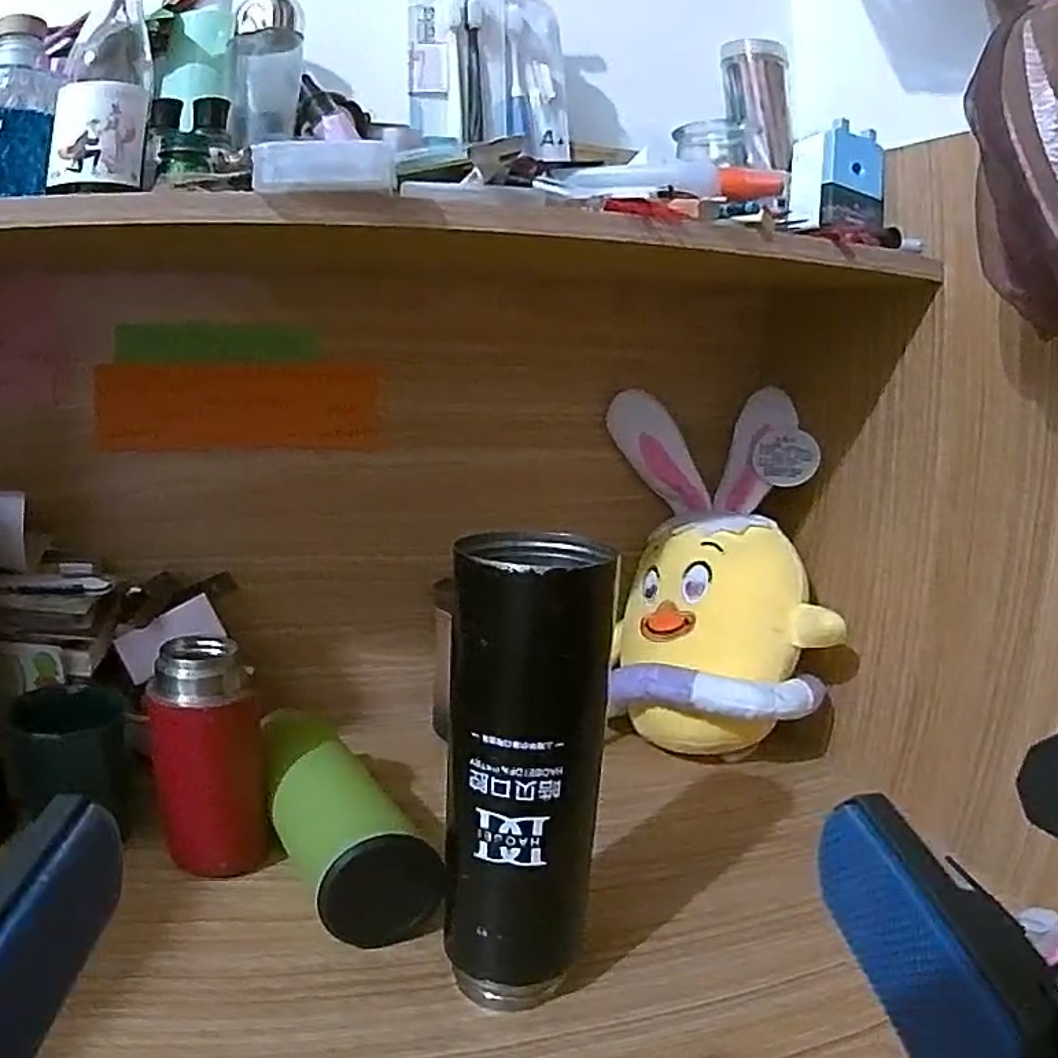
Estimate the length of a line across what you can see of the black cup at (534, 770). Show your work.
Real size: about 6.0 cm
Endpoints: (447, 766), (599, 774)
Apparent size = sqrt((599 - 447)^2 + (774 - 766)^2) = 152 px
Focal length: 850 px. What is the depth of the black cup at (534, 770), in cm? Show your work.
Depth = focal length * real size / apparent size = 850 * 6.0 / 152 = 33.6 cm
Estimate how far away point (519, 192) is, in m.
0.387
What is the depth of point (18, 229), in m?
0.333
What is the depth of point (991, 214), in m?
0.326
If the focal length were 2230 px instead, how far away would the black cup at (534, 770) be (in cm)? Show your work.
Depth = focal length * real size / apparent size = 2230 * 6.0 / 152 = 88.0 cm
